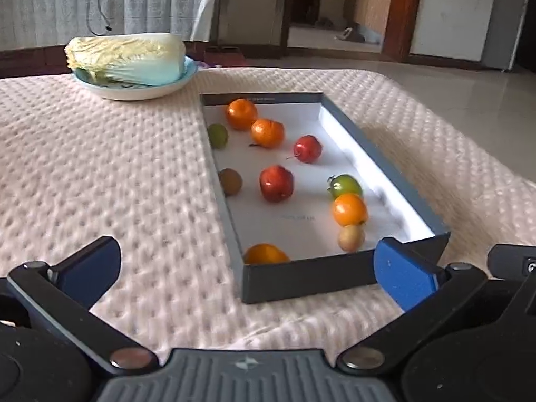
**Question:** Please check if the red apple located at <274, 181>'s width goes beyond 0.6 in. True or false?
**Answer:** True

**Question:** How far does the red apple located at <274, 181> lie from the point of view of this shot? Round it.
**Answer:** Roughly 14 in

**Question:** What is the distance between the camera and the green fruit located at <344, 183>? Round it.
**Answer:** Roughly 15 in

